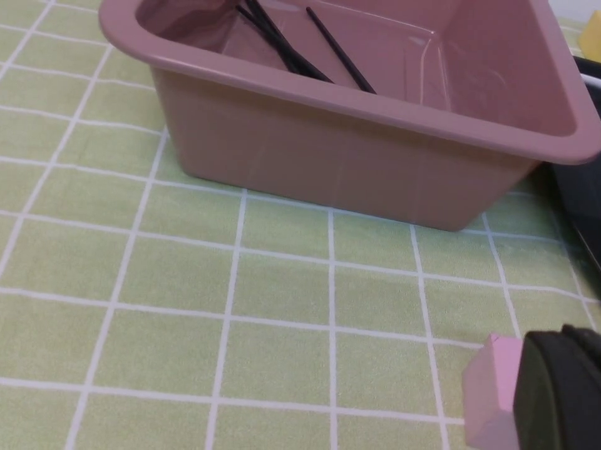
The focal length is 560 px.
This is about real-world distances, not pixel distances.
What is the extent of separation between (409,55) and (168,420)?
340mm

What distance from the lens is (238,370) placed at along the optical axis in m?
0.23

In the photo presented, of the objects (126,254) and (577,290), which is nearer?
(126,254)

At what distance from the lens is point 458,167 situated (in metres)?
0.26

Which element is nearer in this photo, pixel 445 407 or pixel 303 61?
pixel 445 407

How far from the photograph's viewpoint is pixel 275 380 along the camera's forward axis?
9.19 inches

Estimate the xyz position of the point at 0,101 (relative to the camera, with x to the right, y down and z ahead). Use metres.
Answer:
(-0.160, -0.066, 0.319)

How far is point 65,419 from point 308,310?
0.347 ft

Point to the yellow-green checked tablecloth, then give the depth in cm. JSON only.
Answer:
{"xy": [124, 280], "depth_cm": 25.3}

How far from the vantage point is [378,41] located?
45.2 cm

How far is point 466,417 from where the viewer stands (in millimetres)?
235

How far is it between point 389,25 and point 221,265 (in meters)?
0.30

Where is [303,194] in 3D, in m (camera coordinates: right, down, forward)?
(0.002, -0.017, 0.301)

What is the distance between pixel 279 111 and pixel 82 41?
0.19 meters

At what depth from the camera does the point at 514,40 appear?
34.6cm

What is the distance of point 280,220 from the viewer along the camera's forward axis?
296mm

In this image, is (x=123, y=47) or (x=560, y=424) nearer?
(x=560, y=424)

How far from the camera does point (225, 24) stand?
402 millimetres
